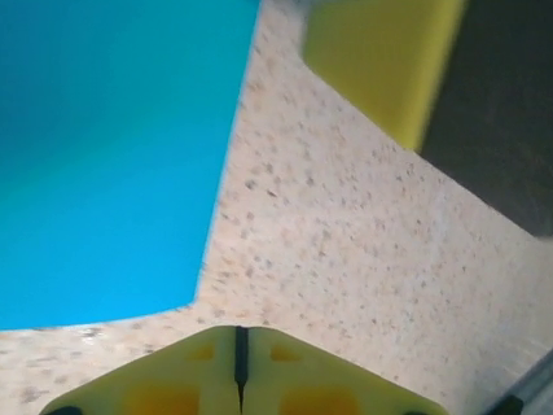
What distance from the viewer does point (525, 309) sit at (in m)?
0.454

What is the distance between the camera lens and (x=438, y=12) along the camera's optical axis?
95mm

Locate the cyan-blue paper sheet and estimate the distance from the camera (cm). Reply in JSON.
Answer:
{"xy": [69, 104], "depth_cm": 12.4}

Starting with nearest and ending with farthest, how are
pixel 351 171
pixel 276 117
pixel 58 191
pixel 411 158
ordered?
1. pixel 58 191
2. pixel 276 117
3. pixel 351 171
4. pixel 411 158

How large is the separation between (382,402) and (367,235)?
176mm

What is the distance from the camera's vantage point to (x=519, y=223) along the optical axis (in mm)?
107

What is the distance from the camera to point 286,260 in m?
0.205

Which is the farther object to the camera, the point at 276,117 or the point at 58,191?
the point at 276,117

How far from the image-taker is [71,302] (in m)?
0.141

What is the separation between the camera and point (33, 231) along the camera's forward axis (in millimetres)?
127

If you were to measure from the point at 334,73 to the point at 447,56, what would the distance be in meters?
0.026

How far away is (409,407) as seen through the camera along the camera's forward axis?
6.7 cm

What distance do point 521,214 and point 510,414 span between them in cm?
44.2

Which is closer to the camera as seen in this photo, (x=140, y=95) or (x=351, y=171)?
(x=140, y=95)

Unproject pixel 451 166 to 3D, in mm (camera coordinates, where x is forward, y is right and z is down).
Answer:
(105, 35, -8)

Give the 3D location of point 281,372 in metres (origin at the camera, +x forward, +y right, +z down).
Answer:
(0.075, 0.001, 0.024)

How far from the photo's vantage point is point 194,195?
162 mm

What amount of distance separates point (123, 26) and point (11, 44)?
3.0 cm
